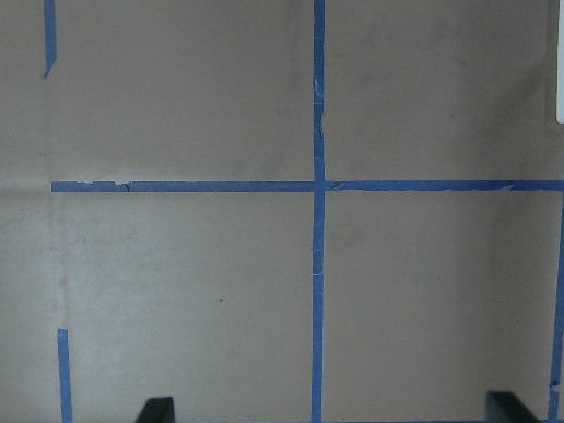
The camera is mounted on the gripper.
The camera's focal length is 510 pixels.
the surface at [9, 396] observed depth:
49.7 cm
sensor-to-surface at [503, 40] distance:
46.7 cm
distance camera to the surface at [54, 245]:
48.3 cm
the surface at [165, 231] camera range:
48.2 cm
Distance (the surface at [355, 19], the surface at [411, 209]):
18.2 cm
camera depth of the surface at [355, 19]:
46.5 cm
